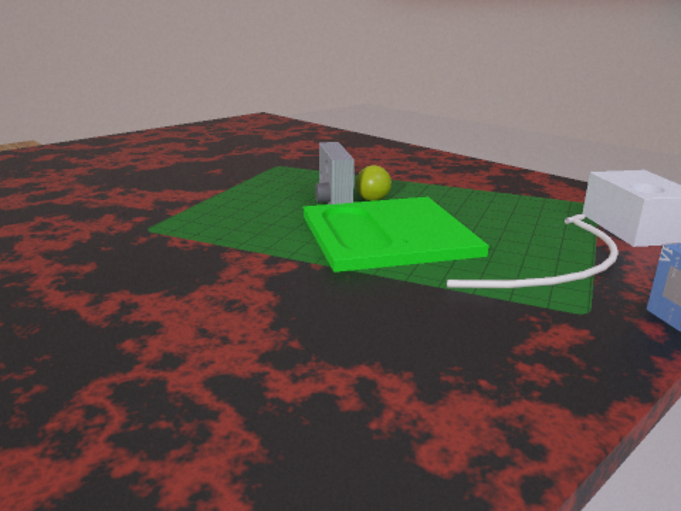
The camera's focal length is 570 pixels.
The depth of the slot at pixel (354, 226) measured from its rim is 0.007 m.
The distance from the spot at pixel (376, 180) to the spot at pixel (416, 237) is 0.138 m.
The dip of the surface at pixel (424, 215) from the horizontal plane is 0 degrees.
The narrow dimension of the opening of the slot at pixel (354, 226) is 0.053 m.
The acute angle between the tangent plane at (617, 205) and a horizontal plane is 90 degrees.
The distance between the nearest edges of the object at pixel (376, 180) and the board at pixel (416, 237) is 0.017 m.
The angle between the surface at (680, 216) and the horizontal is 90 degrees.
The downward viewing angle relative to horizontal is 24 degrees.
